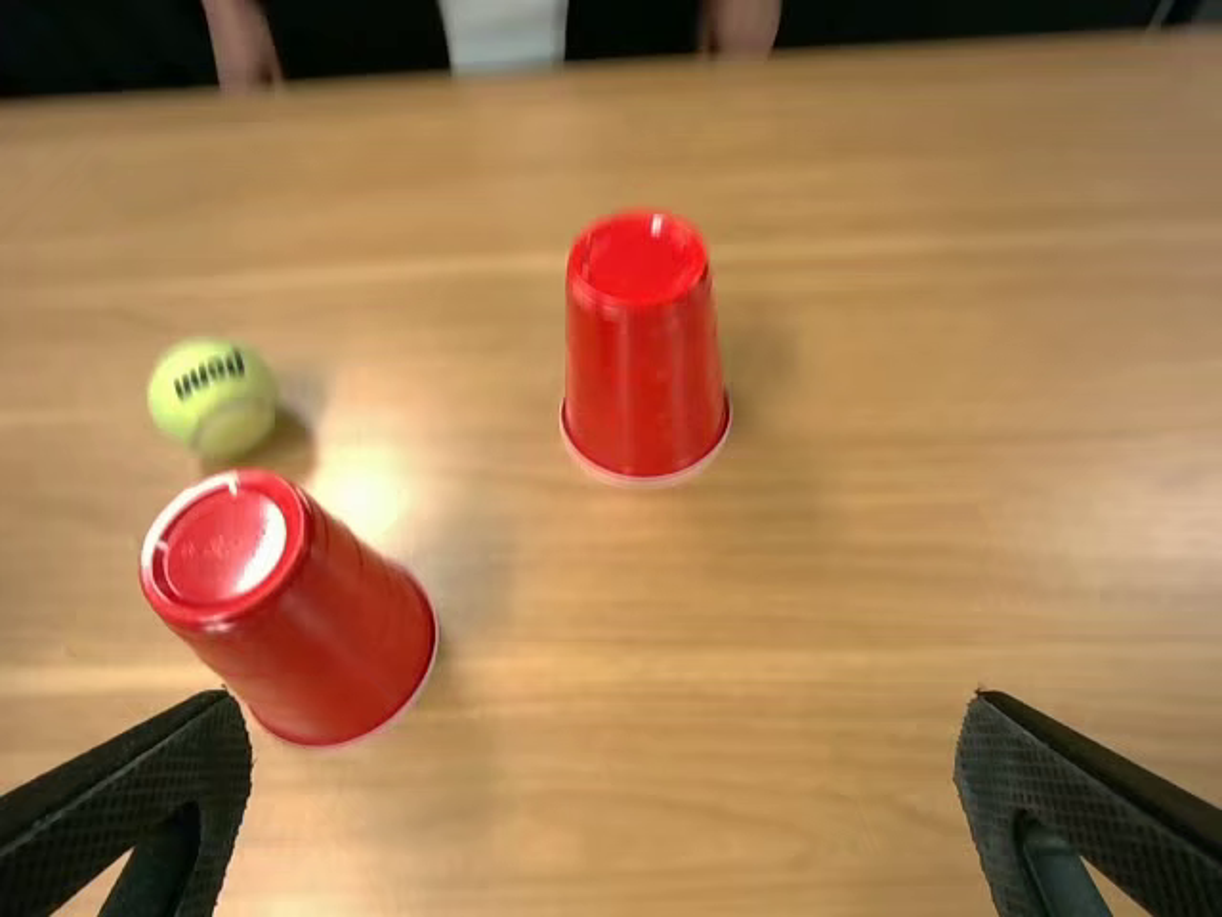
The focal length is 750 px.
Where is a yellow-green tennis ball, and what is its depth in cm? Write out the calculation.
Position in the image: (210, 386)
Edge pixels: (190, 445), (239, 346)
Apparent size = √((239 - 190)² + (445 - 346)²) = 110 px
True size ≈ 5.9 cm
Distance = focal length × true size / apparent size = 750 × 5.9 / 110 = 40.2 cm
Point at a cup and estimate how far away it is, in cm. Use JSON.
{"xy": [312, 625], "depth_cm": 27.4}
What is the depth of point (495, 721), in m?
0.34
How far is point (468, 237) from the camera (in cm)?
51.4
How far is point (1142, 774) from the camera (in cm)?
6.8
